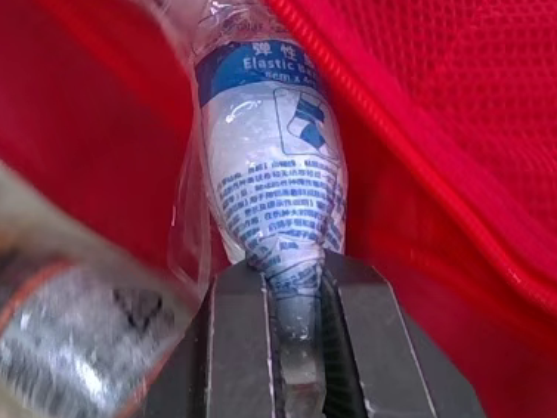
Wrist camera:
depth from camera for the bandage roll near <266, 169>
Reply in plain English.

9.5 cm, roughly.

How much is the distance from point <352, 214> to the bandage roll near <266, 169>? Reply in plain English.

Somewhere around 2.9 cm.

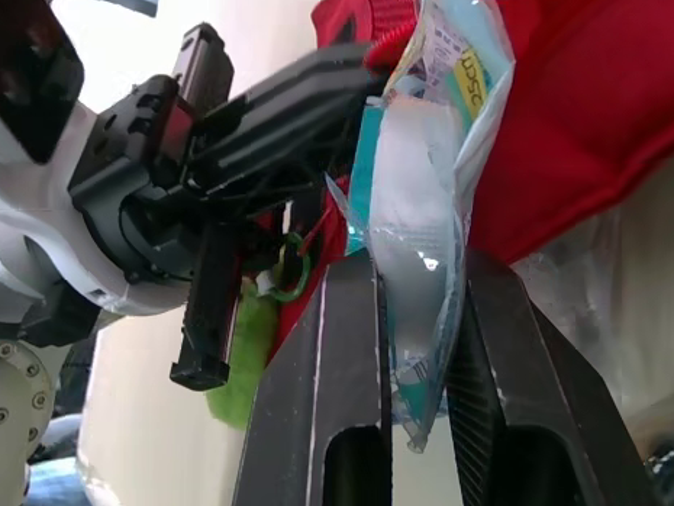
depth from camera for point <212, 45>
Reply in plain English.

19.0 cm, roughly.

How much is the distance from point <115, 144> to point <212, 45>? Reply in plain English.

Somewhere around 5.6 cm.

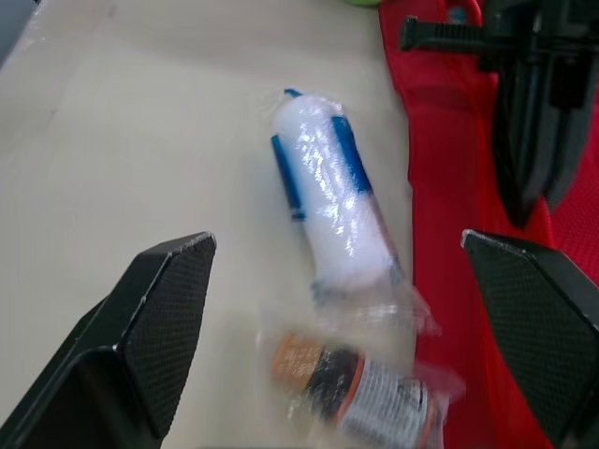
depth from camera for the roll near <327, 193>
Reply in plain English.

15.0 cm, roughly.

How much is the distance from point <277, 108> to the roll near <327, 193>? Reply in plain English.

Somewhere around 6.2 cm.

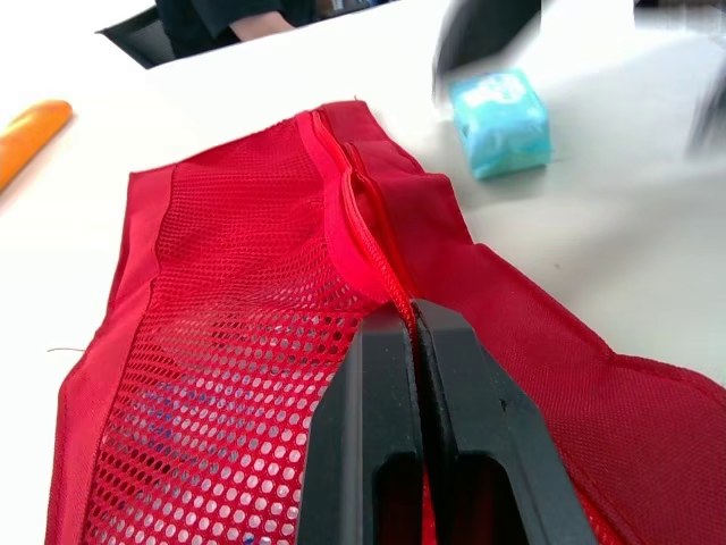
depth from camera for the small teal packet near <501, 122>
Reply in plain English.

21.7 cm, roughly.

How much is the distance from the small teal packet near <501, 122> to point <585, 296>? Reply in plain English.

Somewhere around 10.0 cm.

